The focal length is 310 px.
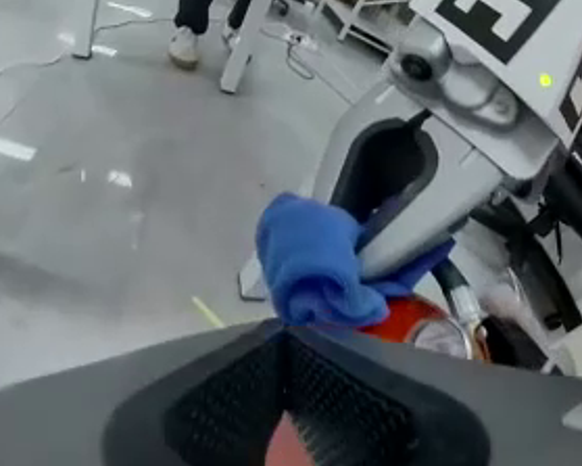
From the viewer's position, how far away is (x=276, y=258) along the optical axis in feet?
0.513

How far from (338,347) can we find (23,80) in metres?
0.998

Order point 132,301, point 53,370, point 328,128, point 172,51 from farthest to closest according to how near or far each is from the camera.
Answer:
point 328,128 → point 172,51 → point 132,301 → point 53,370

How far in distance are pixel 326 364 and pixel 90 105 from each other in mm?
883

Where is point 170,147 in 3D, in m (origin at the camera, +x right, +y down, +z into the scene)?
(-0.308, -0.211, 0.745)

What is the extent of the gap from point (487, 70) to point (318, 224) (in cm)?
11.2

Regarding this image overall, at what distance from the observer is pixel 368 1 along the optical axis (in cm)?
207.3

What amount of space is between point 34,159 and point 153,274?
36.3 cm

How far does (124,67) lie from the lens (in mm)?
837

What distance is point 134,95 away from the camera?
2.596 feet

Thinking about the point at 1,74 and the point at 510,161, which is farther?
the point at 1,74

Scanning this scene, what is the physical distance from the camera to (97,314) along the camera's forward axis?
464mm

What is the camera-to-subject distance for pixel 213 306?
22.55 inches

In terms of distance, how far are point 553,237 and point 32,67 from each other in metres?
2.003

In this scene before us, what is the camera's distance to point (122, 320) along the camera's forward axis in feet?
1.576

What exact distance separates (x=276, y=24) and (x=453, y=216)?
2.033m

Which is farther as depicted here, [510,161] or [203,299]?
[203,299]

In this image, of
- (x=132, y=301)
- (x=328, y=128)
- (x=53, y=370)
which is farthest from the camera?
(x=328, y=128)

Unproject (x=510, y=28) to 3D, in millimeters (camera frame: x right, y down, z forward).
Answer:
(95, -81, 100)

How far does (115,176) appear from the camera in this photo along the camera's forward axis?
62.1 cm

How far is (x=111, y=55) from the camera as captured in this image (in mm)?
846

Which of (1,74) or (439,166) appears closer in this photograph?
(439,166)

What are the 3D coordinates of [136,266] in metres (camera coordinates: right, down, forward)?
(-0.278, 0.067, 0.543)
